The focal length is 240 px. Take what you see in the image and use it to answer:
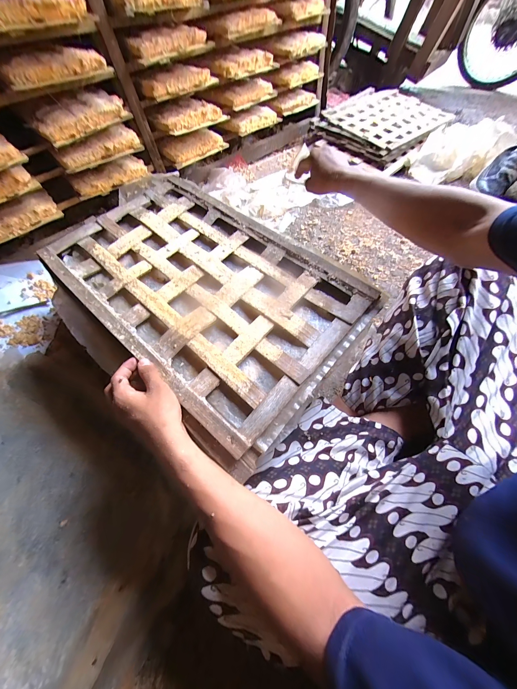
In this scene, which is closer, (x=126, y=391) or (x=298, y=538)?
(x=298, y=538)

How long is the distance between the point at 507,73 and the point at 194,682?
287.2 centimetres

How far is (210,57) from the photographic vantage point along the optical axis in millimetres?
865

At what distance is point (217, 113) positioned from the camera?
851 millimetres

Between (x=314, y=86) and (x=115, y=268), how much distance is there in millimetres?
1430

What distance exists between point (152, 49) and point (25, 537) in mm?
1152

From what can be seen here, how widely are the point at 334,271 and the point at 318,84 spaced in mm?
1386

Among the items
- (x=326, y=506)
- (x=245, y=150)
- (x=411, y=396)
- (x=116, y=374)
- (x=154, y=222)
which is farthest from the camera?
(x=245, y=150)

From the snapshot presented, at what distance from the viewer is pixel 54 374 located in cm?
56.1

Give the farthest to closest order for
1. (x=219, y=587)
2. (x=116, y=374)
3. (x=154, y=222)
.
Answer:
(x=154, y=222)
(x=116, y=374)
(x=219, y=587)

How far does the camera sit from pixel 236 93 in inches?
35.94

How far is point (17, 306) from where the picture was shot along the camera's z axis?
671 mm

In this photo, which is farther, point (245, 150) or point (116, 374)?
point (245, 150)

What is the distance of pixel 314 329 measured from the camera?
1.198 ft

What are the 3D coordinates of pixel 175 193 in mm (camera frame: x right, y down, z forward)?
(-186, -338, 547)

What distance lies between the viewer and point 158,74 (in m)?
0.746

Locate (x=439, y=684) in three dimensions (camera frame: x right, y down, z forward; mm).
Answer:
(107, 203, 146)

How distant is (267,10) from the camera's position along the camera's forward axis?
0.865 m

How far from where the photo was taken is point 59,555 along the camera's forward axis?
40.5 cm

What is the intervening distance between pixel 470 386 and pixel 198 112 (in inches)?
42.58

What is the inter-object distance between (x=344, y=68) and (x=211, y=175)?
5.574ft

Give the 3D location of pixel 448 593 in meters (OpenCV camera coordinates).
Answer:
(0.213, 0.279, 0.275)

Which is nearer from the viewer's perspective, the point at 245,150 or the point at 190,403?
the point at 190,403
